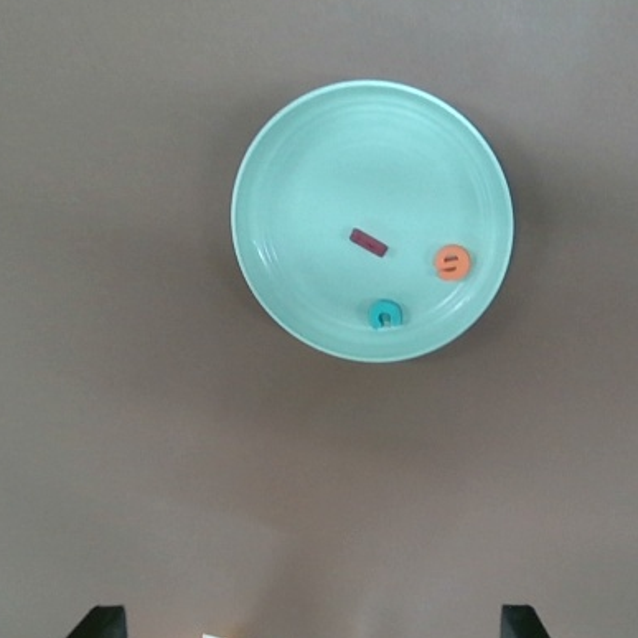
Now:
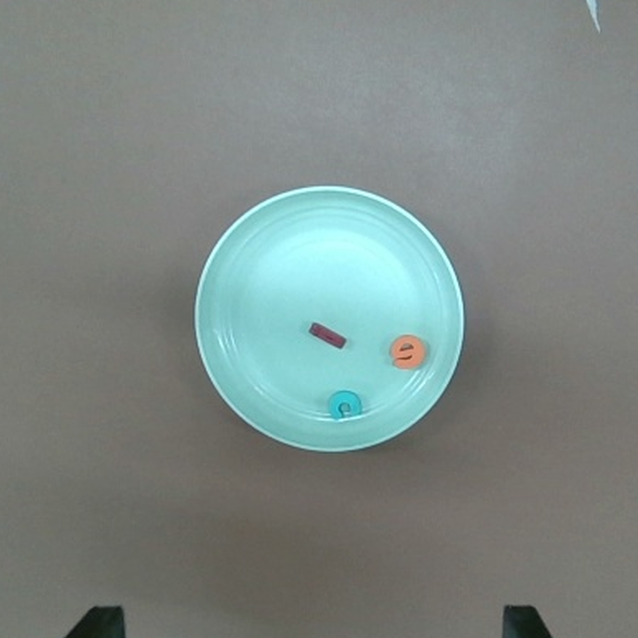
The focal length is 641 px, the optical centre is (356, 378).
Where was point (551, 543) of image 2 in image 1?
[590, 459]
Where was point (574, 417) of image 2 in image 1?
[627, 337]
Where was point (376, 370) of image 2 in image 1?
[419, 280]
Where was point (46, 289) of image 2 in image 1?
[84, 187]
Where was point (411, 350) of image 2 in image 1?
[455, 261]
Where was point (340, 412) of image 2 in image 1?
[380, 322]
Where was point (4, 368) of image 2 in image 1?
[50, 266]
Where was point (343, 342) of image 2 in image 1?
[385, 249]
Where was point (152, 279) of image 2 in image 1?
[188, 178]
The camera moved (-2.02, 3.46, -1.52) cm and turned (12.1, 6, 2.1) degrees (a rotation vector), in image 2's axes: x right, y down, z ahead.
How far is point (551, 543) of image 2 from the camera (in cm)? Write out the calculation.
Same point in image 1: (590, 459)
Lens distortion: small
Corrected for the turn = (590, 459) rotated by (-12.1, -6, -2.1) degrees = (531, 590)
Parallax in y = 590 - 543 = 47 px
Pixels from centre = 590 - 378 = 212 px
Depth = (focal length * move down - pixels from centre * move ahead) / parallax = (641 * 3.46 - 212 * (-1.52)) / 47 = (2217.86 - (-322.24)) / 47 = 2540.1 / 47 = 54.0 cm
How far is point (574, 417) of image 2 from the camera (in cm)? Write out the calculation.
Same point in image 1: (627, 337)
Lens distortion: small
Corrected for the turn = (627, 337) rotated by (-12.1, -6, -2.1) degrees = (553, 464)
Parallax in y = 464 - 417 = 47 px
Pixels from centre = 464 - 378 = 86 px
Depth = (focal length * move down - pixels from centre * move ahead) / parallax = (641 * 3.46 - 86 * (-1.52)) / 47 = (2217.86 - (-130.72)) / 47 = 2348.58 / 47 = 50.0 cm
